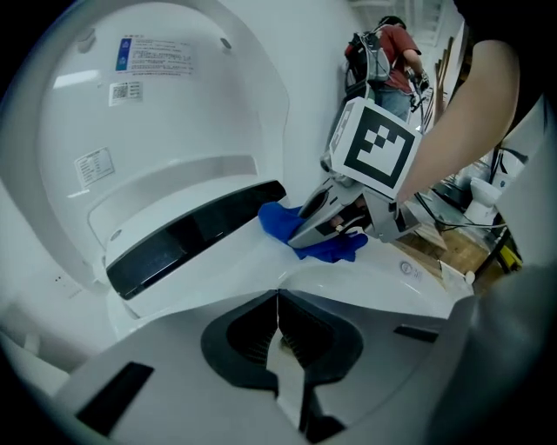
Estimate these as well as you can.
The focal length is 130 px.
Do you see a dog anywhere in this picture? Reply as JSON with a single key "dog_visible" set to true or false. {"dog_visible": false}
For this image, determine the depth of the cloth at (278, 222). 0.187 m
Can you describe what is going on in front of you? A hand-held gripper with a black and white square marker is pressing a blue cloth against a white toilet whose lid is up. An arm reaches in from the right to work that gripper, and another gripper's jaws are at the bottom of the view. In the background, a person in a red shirt wearing a backpack stands in a cluttered room.
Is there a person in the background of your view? Yes, someone is standing in the background.
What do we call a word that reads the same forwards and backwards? A word that reads the same in both directions is called a palindrome.
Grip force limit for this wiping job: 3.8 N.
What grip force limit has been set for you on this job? 3.8 N
